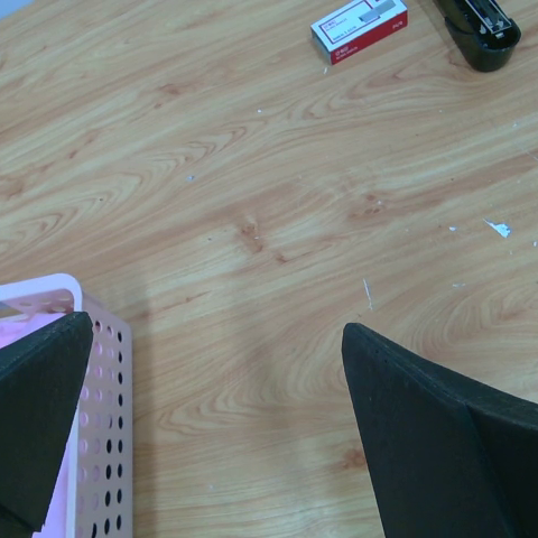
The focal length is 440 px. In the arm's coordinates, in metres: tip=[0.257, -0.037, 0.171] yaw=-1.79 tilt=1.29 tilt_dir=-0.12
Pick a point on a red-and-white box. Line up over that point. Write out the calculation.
Red-and-white box: pixel (348, 30)
Spot straight below the gripper: (294, 391)
Error right in the picture ~ 0.062 m
Error up in the picture ~ 0.284 m
Picture right, in the arm's axes = (cos(yaw), sin(yaw)) = (cos(-1.79), sin(-1.79)) = (-0.217, -0.976)
Picture up, in the arm's axes = (-sin(yaw), cos(yaw)) = (0.976, -0.217)
Move = error right * picture right + error up * picture up = 0.062 * (-0.217, -0.976) + 0.284 * (0.976, -0.217) = (0.264, -0.122) m
Goal = tip + move = (0.257, -0.037) + (0.264, -0.122) = (0.521, -0.159) m
Length of the move = sqrt(0.264**2 + (-0.122)**2) = 0.291 m
Lined up to begin with (within 0.02 m)? 0.291 >= 0.02, so no
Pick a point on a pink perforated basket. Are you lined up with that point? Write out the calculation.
Pink perforated basket: pixel (99, 509)
Spot straight below the gripper: (294, 391)
Error right in the picture ~ -0.106 m
Error up in the picture ~ -0.072 m
Picture right, in the arm's axes = (cos(yaw), sin(yaw)) = (cos(-1.79), sin(-1.79)) = (-0.217, -0.976)
Picture up, in the arm's axes = (-sin(yaw), cos(yaw)) = (0.976, -0.217)
Move = error right * picture right + error up * picture up = -0.106 * (-0.217, -0.976) + (-0.072) * (0.976, -0.217) = (-0.047, 0.119) m
Goal = tip + move = (0.257, -0.037) + (-0.047, 0.119) = (0.210, 0.082) m
Length of the move = sqrt((-0.047)**2 + 0.119**2) = 0.128 m
Lined up (within 0.02 m)? 0.128 >= 0.02, so no
